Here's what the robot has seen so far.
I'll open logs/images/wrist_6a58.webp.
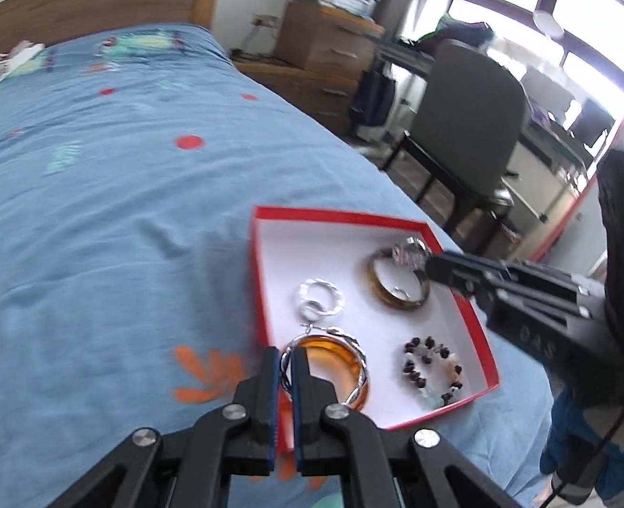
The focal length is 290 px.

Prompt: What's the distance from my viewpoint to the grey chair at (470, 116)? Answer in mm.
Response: Around 756mm

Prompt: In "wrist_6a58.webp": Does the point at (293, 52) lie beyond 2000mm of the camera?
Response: No

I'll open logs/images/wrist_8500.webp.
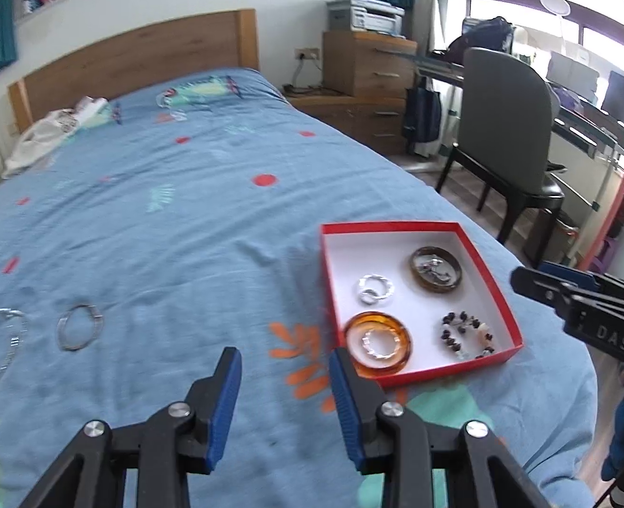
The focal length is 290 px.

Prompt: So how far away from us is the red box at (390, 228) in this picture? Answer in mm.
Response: Around 380mm

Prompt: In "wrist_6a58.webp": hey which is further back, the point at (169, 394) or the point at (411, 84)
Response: The point at (411, 84)

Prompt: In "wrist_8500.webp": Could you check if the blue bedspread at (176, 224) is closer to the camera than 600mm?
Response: Yes

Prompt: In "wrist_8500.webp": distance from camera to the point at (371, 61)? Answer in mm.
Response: Around 1419mm

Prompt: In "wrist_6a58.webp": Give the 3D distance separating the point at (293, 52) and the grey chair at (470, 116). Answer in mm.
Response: Around 1157mm

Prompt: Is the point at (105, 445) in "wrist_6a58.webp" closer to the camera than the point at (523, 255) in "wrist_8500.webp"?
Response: Yes

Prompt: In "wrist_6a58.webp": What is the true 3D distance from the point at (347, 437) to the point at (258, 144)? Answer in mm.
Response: Around 428mm

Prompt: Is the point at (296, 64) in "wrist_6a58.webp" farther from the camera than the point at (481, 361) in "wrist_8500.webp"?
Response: Yes

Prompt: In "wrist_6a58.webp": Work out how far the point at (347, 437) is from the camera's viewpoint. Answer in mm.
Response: Around 62mm

